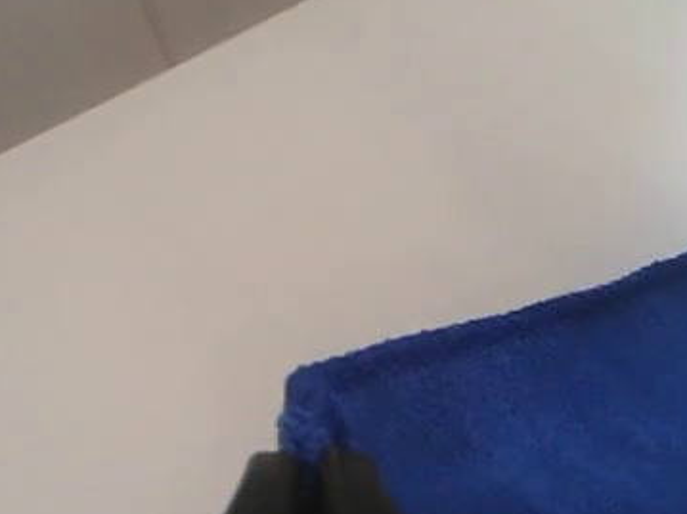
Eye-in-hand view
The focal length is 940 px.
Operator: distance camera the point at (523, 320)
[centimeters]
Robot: ~27.5 cm
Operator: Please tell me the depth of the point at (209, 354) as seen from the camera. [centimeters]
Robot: ~29.1 cm
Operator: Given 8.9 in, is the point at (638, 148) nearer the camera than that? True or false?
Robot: false
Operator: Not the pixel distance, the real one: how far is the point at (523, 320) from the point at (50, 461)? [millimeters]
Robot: ~146 mm
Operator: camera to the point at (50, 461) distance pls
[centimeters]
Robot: ~27.9 cm
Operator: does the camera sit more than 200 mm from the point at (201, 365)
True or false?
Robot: true
